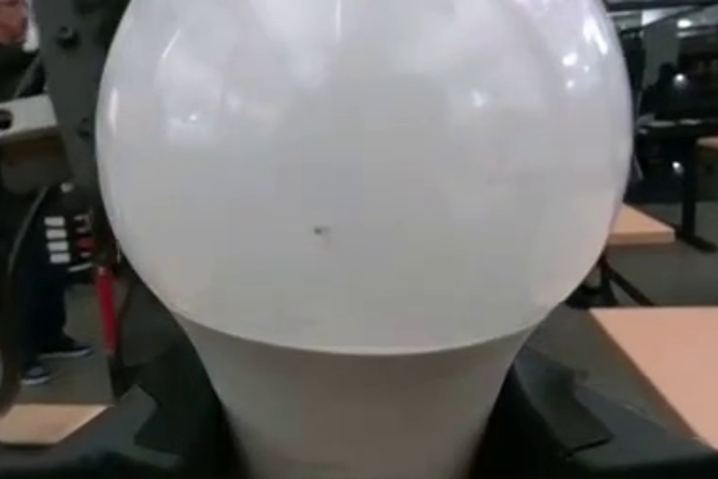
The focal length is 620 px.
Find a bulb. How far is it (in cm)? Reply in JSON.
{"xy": [363, 135], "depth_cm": 5.5}
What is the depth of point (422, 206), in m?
0.056
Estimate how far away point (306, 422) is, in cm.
6.7
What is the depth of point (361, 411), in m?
0.065
